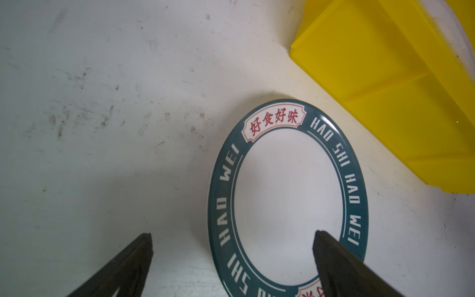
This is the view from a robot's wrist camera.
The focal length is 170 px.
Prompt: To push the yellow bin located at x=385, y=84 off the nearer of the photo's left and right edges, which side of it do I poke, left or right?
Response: left

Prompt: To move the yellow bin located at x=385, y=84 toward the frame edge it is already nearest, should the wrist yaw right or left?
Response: left

